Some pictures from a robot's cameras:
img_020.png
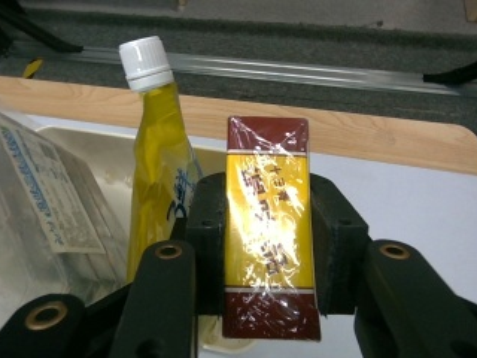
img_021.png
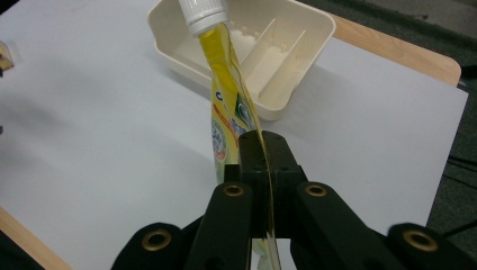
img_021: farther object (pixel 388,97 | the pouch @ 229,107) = pixel 388,97
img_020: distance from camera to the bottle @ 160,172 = 13.3 cm
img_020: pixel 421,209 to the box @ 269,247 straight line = 28.4 cm
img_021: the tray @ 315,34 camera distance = 34.1 cm
